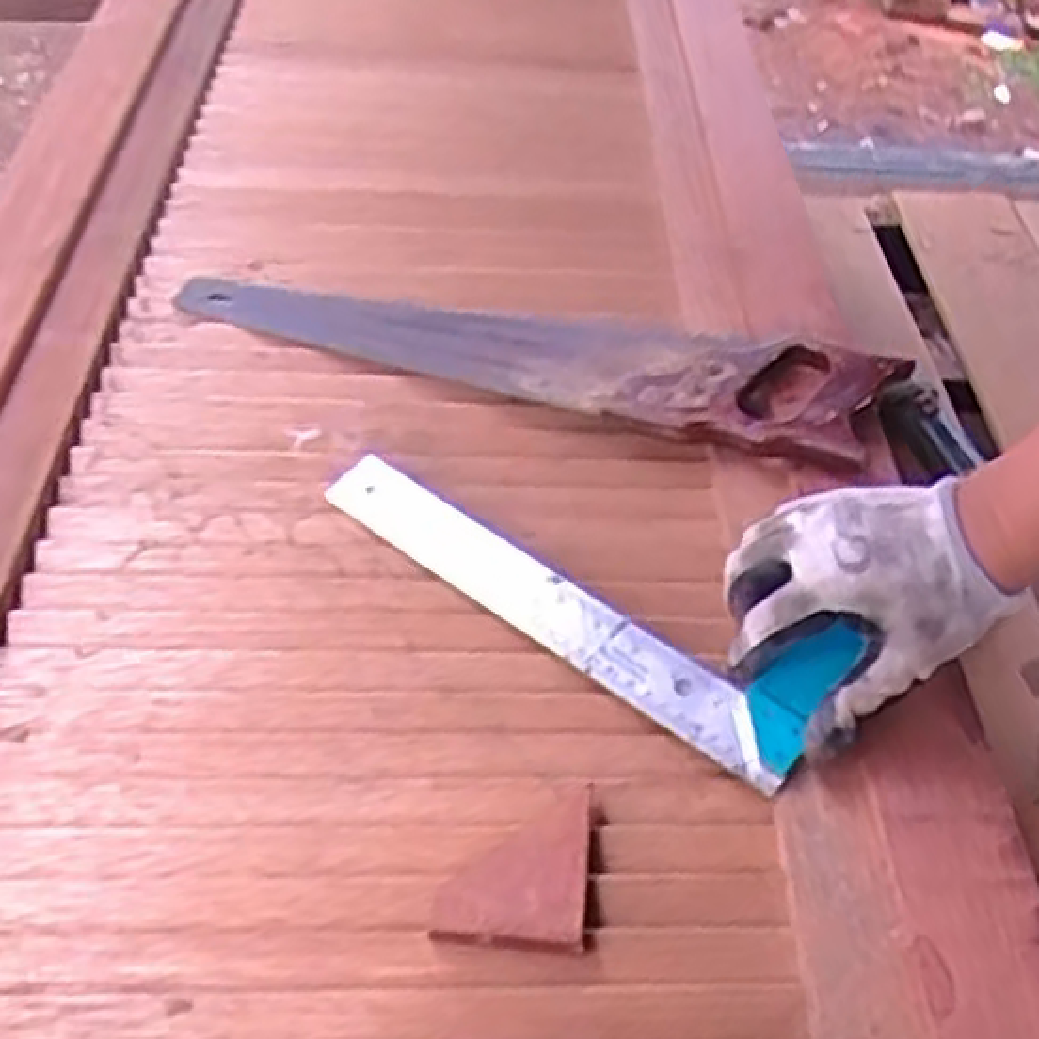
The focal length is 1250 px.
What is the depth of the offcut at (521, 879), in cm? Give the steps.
Endpoints: (573, 786), (572, 953)
Physical span: about 7.5 cm
Span in pixels = sqrt((573 - 572)^2 + (953 - 786)^2) = 167 px
Depth = focal length * physical span / span in pixels = 1250 * 7.5 / 167 = 56.1 cm
